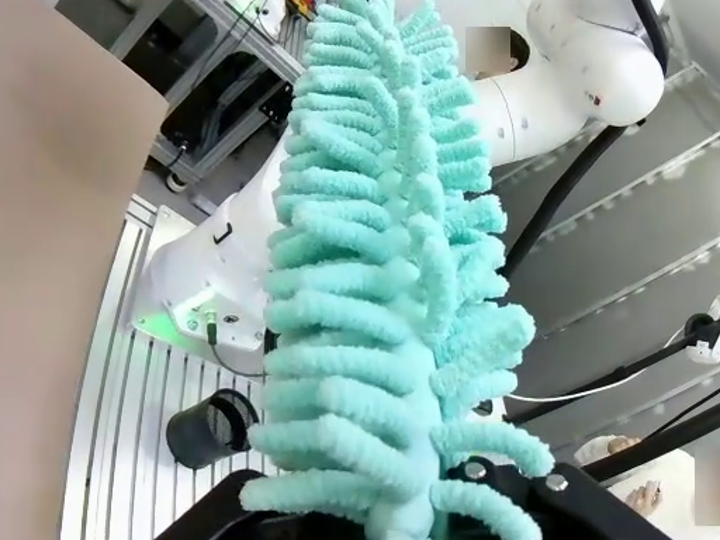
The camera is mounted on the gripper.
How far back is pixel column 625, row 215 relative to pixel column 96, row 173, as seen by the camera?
Depth difference is 1.415 meters.

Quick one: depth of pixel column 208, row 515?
0.093 meters or so.

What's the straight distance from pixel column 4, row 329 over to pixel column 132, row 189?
I'd say 0.301 meters.

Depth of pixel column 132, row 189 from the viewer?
The camera is 0.642 meters from pixel column 132, row 189.

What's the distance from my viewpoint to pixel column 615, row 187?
The camera is 2.059 meters from pixel column 615, row 187.

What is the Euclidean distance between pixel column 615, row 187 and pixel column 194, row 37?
Just about 1.973 meters.

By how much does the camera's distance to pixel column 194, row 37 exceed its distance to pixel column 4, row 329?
Around 1.594 meters deeper.

